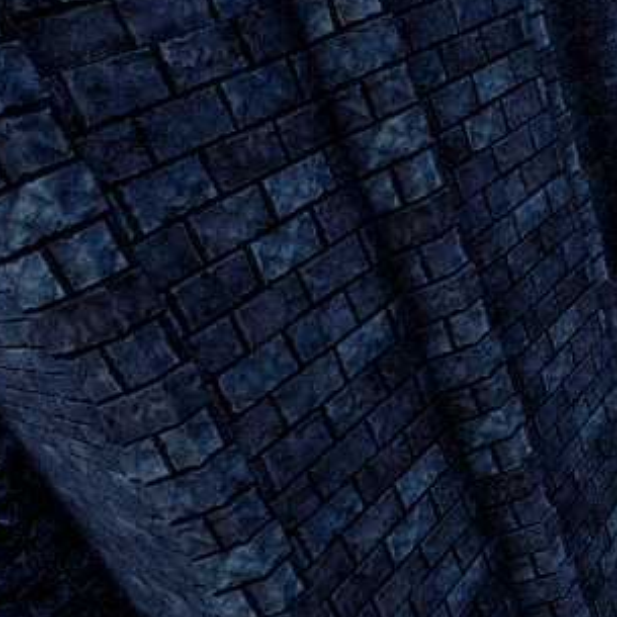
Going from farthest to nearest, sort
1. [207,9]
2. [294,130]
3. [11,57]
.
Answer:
[294,130]
[207,9]
[11,57]

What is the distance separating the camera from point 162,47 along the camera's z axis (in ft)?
7.80

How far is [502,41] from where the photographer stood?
11.9 feet

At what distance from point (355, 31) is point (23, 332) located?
8.69 feet

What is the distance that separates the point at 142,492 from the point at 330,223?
1353 mm

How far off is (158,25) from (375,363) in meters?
1.58

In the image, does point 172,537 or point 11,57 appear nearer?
point 11,57

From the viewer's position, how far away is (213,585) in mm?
2534

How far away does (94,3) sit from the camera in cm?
225

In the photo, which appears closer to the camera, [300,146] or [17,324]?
[300,146]

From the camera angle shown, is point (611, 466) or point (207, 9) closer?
point (207, 9)

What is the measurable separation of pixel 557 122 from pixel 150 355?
290 centimetres

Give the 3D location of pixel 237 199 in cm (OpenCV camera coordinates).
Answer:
(-27, -40, 253)

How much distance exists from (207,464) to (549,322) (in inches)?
93.9

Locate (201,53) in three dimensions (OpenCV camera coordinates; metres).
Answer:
(-0.38, -0.91, 2.47)

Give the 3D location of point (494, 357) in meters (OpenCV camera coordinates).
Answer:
(0.94, 0.26, 3.21)

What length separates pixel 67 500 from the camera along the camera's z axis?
20.0 ft

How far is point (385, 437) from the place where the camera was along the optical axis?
2.96m

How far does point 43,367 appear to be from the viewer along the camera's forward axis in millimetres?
4119

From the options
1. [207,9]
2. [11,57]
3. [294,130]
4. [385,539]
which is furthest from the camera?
[385,539]

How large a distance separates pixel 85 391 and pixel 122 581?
486cm

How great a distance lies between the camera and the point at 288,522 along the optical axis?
260cm

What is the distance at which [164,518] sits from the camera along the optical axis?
98.1 inches
